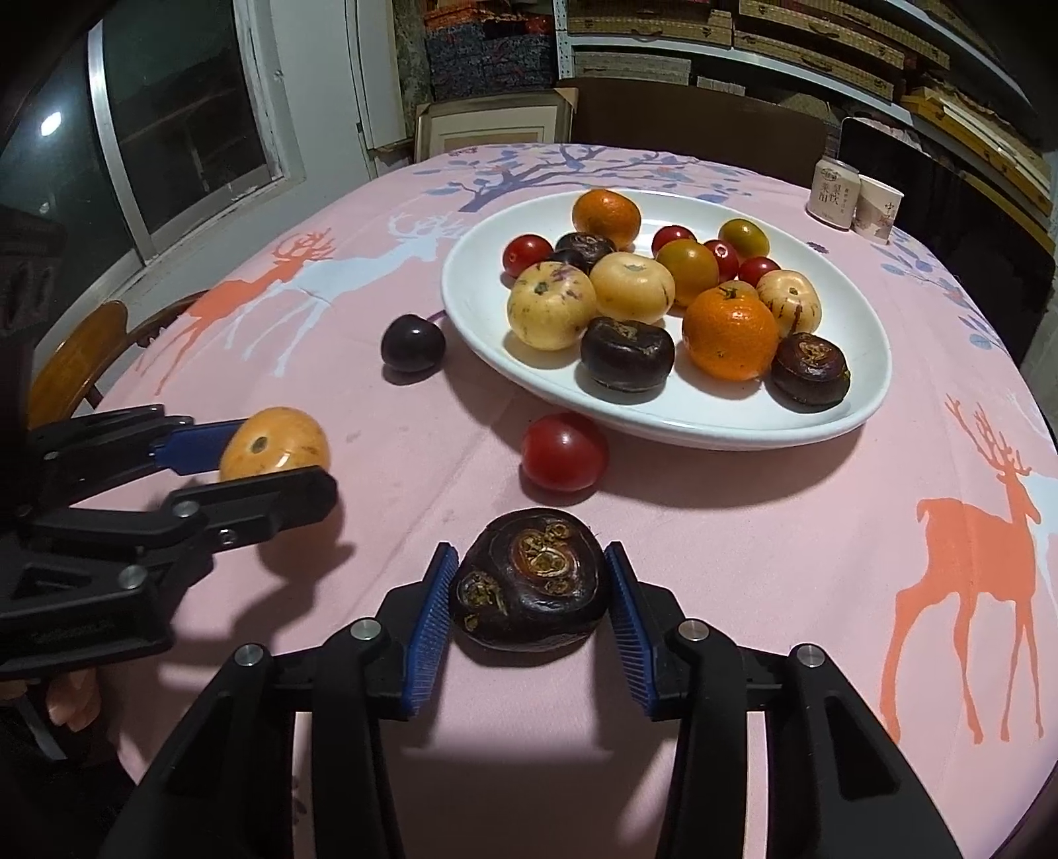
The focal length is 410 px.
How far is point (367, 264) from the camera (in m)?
0.290
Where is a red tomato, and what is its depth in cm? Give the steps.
Position in the image: (563, 448)
Edge pixels: (522, 452), (608, 452)
Size in pixels = 608 - 522 = 86 px
Actual size: about 3.1 cm
Distance = focal length * actual size / size in pixels = 410 * 3.1 / 86 = 14.8 cm
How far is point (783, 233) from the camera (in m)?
0.232
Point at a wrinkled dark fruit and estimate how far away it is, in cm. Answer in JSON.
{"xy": [530, 585], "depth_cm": 10.4}
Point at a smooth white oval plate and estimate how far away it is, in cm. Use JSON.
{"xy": [695, 410], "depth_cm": 16.6}
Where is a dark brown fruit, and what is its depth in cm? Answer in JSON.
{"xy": [810, 371], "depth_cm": 14.9}
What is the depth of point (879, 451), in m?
0.152
